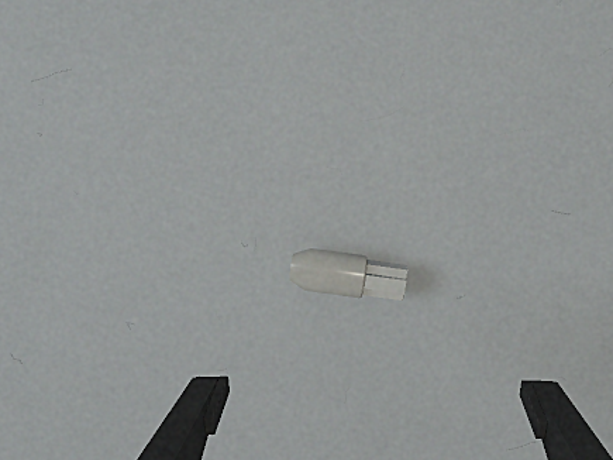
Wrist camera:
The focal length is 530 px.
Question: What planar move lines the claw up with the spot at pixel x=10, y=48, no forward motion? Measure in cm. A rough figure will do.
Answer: 13 cm to the left; 7 cm up

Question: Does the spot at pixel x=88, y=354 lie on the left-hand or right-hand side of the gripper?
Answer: Left

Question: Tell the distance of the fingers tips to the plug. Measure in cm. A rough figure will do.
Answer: 6 cm

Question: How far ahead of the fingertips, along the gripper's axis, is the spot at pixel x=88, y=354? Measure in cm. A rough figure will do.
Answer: 6 cm

